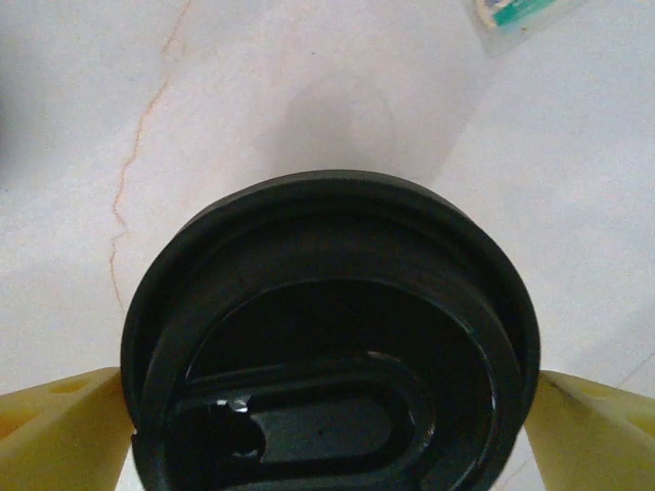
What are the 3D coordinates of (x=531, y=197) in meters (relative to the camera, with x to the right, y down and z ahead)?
(0.096, -0.022, 0.186)

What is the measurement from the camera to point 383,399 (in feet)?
0.268

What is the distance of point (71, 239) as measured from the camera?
188 millimetres

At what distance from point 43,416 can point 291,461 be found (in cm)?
4.7

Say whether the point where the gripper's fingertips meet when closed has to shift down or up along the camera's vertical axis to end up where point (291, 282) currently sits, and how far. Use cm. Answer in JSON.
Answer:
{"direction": "up", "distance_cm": 2.7}

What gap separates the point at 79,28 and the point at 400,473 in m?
0.196

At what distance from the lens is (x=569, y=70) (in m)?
0.171

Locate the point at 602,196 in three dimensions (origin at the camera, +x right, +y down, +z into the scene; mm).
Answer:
(130, -23, 187)

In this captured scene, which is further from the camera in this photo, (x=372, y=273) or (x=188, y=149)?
(x=188, y=149)

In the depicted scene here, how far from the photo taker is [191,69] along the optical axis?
168 mm

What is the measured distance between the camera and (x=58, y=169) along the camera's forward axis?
0.179m

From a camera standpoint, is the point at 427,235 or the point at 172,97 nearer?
the point at 427,235

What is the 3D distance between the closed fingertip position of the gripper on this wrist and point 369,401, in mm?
15

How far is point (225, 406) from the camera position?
81mm

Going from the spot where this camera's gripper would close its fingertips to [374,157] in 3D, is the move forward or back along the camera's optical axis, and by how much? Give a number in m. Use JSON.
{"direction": "forward", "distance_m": 0.086}

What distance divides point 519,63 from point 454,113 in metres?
0.033

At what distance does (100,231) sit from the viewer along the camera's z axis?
0.187 meters

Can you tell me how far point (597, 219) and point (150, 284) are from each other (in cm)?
19.8

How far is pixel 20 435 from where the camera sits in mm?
63

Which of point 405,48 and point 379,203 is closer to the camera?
point 379,203

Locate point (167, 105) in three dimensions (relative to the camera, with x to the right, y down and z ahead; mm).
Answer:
(-68, -60, 172)

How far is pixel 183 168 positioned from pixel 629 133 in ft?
0.658

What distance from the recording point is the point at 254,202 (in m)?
0.082

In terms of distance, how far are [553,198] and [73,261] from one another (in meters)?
0.229

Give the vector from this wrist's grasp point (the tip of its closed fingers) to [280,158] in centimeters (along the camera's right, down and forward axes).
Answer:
(-2.1, -7.3, 8.5)
